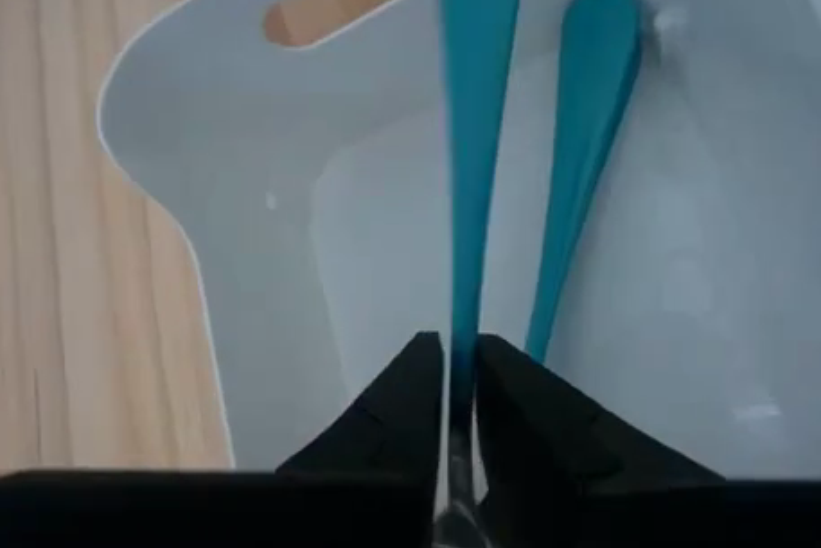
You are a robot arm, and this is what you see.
tool tip to the white tray @ x=771, y=324, distance please
83 mm
For this frame, decide whether the end effector is aligned with the teal utensil @ x=599, y=63 to within 50 mm.
no
remaining gripper advance to the teal utensil @ x=599, y=63?
73 mm
